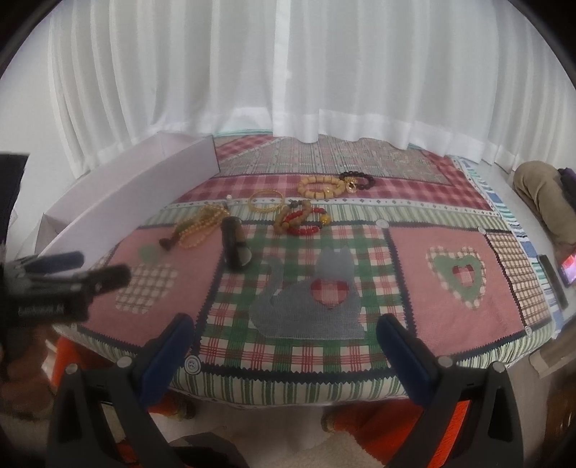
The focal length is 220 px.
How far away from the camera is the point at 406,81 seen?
42.7cm

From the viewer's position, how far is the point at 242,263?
0.293 m

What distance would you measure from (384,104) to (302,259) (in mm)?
584

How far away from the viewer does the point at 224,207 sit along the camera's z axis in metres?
0.399

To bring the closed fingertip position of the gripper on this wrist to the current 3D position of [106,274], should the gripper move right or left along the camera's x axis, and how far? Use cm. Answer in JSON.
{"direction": "left", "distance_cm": 12.4}

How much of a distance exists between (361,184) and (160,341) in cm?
44.1

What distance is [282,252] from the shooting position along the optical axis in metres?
0.316

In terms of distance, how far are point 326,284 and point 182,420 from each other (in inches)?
31.47

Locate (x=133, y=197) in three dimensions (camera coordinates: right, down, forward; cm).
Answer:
(-29.3, -9.8, 34.8)

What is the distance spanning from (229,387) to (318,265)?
0.624 ft

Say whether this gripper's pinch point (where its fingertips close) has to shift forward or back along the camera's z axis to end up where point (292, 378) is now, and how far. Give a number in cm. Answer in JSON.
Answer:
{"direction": "forward", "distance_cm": 6.3}

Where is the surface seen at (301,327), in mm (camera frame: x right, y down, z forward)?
(19, 88, 234)

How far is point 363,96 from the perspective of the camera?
504 mm

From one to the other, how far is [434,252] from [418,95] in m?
0.494

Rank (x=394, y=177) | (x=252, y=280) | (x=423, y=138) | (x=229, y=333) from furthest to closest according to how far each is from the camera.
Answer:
(x=423, y=138) → (x=394, y=177) → (x=252, y=280) → (x=229, y=333)

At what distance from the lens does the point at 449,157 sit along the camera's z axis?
0.540 m

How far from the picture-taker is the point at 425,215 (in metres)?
0.355

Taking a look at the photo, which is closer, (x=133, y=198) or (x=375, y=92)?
(x=133, y=198)

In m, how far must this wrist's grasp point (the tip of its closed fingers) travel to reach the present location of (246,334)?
0.123

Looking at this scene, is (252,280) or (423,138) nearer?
(252,280)

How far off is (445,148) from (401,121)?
0.182 metres

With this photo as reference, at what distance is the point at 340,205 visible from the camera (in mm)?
385

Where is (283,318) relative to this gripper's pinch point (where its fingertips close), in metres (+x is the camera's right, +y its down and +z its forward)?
(-0.002, 0.043, 0.115)

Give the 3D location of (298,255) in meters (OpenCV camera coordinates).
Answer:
(0.019, 0.010, 0.311)

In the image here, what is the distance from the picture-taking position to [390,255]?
0.299 metres

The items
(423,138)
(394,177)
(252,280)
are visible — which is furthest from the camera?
(423,138)

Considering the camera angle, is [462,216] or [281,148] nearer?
[462,216]
